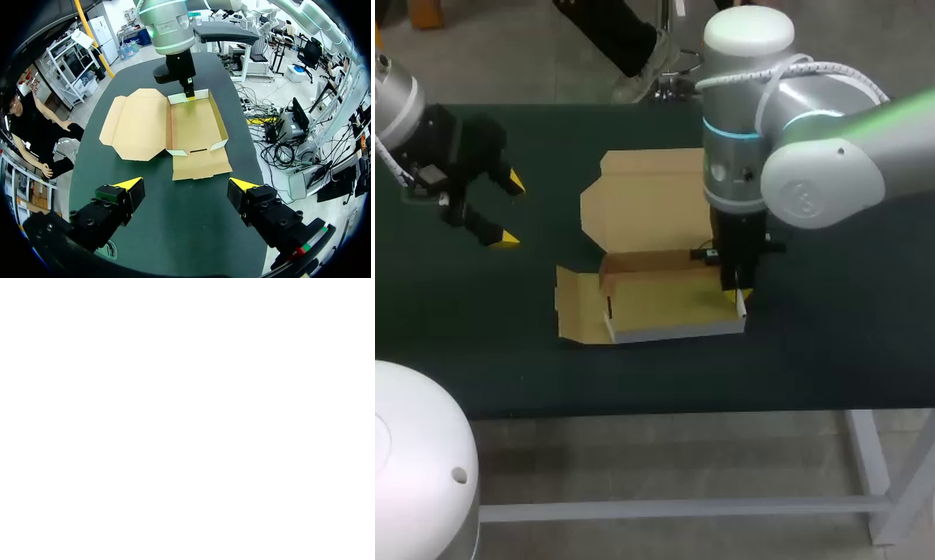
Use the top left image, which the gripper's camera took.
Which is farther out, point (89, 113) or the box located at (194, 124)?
I think point (89, 113).
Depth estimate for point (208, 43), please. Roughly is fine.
Around 1071 millimetres.
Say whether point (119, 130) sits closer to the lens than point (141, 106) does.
yes
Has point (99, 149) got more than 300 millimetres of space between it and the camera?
yes
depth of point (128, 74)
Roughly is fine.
Estimated at 617 millimetres.
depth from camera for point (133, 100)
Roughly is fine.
I'd estimate 348 millimetres.
